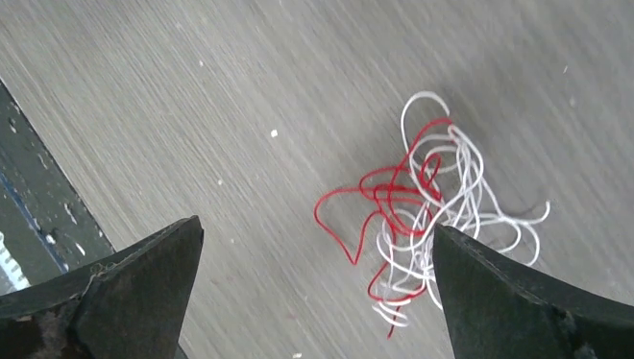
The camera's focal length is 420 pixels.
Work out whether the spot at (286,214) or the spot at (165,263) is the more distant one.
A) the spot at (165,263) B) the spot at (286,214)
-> B)
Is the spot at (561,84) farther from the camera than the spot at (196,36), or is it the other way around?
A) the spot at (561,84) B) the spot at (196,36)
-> B)
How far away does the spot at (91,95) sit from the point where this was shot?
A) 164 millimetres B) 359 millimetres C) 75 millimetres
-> B)
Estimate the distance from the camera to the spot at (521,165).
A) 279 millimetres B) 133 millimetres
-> A)
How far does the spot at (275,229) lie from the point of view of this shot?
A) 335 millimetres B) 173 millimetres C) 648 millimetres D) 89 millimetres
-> A)
